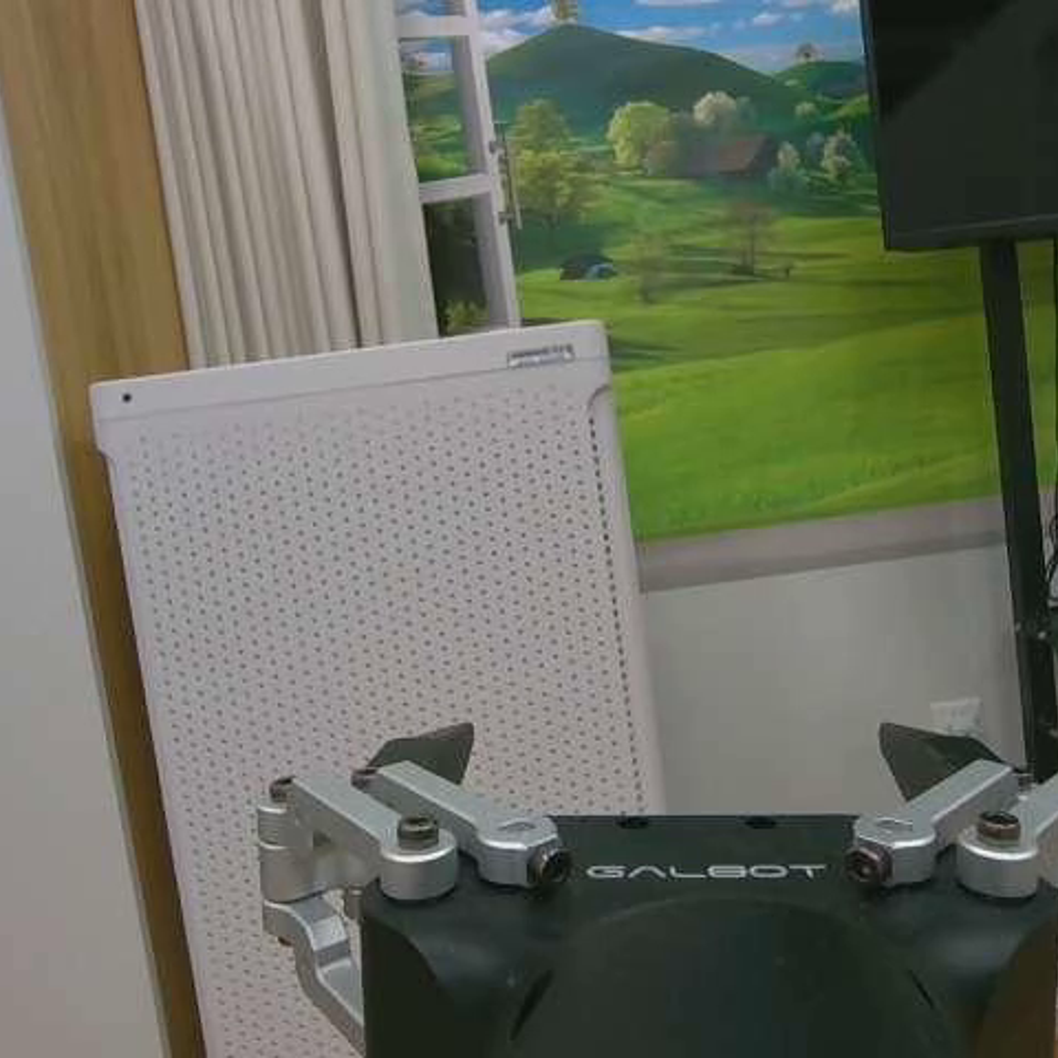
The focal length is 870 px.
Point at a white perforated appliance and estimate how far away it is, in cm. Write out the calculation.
Pixel: (378, 545)
Edges: (152, 728), (644, 664)
Size in pixels = √((644 − 152)² + (728 − 664)²) = 496 px
Physical size ≈ 54.2 cm
Distance = focal length × physical size ÷ size in pixels = 870 × 54.2 ÷ 496 = 95.1 cm
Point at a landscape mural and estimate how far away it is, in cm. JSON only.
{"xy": [803, 364], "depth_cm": 143.2}
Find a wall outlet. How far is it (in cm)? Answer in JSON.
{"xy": [955, 717], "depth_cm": 147.2}
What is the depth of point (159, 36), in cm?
123.7
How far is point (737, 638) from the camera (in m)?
1.469
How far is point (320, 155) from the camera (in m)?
1.254
